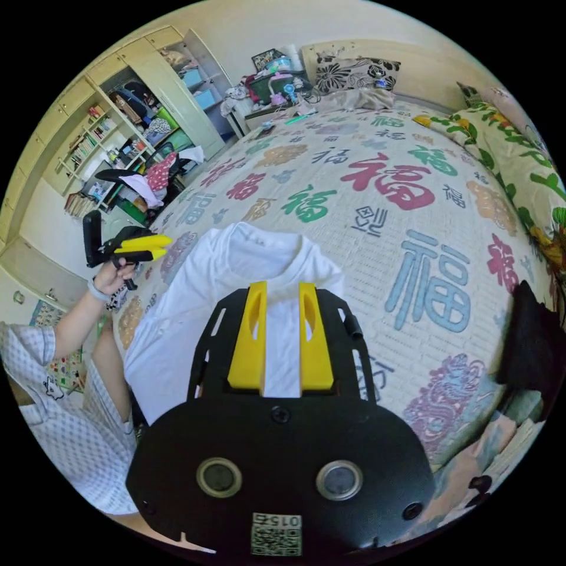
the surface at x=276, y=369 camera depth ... 22 cm
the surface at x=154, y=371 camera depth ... 30 cm
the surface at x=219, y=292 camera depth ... 31 cm
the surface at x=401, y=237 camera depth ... 23 cm
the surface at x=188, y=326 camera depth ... 31 cm
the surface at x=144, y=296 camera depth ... 44 cm
